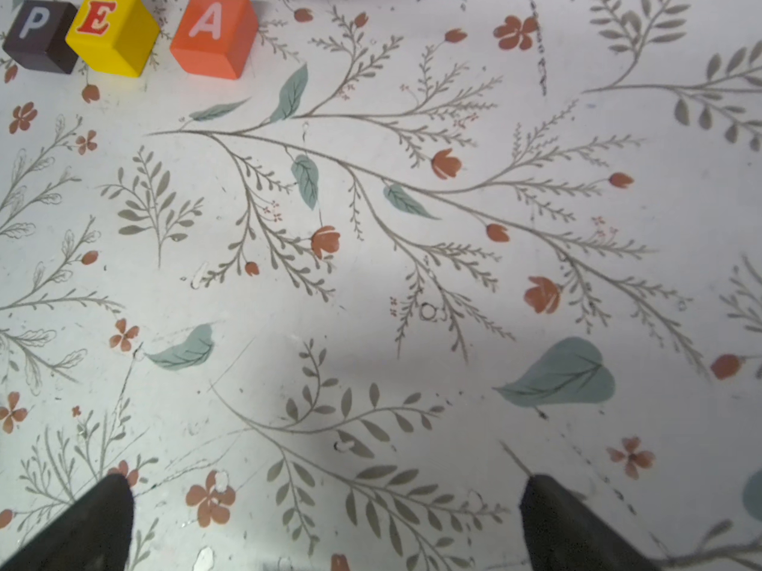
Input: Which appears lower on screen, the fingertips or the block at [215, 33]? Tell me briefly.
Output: The fingertips are lower in the image.
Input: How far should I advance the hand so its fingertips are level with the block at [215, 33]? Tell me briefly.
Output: About 5.4 in.
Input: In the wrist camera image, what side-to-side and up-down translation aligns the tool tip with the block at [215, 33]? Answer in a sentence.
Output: That's 2.0 in left and 3.8 in up.
